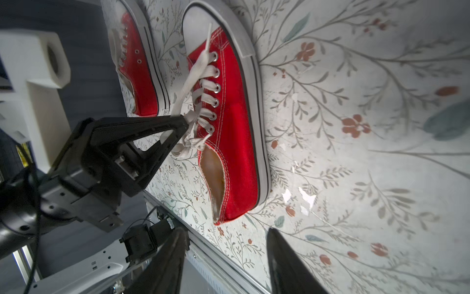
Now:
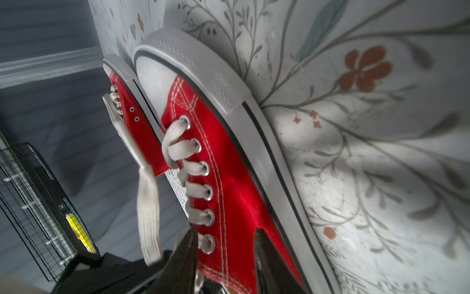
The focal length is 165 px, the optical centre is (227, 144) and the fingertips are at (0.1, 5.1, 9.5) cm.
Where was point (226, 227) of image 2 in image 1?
[222, 123]
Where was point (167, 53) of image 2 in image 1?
[217, 11]
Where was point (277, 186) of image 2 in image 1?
[256, 108]
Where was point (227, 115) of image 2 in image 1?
[242, 58]
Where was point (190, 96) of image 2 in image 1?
[224, 41]
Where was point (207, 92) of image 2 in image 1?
[235, 42]
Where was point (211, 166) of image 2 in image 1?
[222, 88]
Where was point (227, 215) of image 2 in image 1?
[224, 117]
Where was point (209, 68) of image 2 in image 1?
[238, 31]
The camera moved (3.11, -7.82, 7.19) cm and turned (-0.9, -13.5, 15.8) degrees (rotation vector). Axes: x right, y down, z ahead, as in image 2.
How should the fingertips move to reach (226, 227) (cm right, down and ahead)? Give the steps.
In image 1: (222, 123)
Lens distortion: small
With the camera's turn undone = (222, 123) rotated by (0.9, 13.5, -15.8) degrees = (255, 117)
Parallax in y = 117 - 227 = -110 px
Pixels from centre = 117 - 144 = -27 px
Depth = (focal length * move down - pixels from centre * move ahead) / parallax = (165 * (-7.82) - (-27) * 7.19) / (-110) = (-1290.3 - (-194.13)) / (-110) = -1096.17 / (-110) = 10.0 cm
Right of the camera ~ 0.0 cm
Down from the camera ~ 4.7 cm
Offset = (right, down, depth) - fingertips = (0.0, 4.7, 10.0) - (0.1, 5.1, 9.5) = (-0.1, -0.4, 0.5) cm
Would closing now pinch that exact spot? maybe
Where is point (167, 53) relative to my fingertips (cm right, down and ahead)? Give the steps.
In image 1: (217, 11)
Lens distortion: small, but non-square pixels can throw off triangulation
Depth ~ 10.0 cm
Right of the camera ~ -3.6 cm
Down from the camera ~ -5.1 cm
Offset = (right, down, depth) - fingertips = (-3.6, -5.1, 10.0) - (0.1, 5.1, 9.5) = (-3.7, -10.2, 0.5) cm
Would closing now pinch that exact spot? no
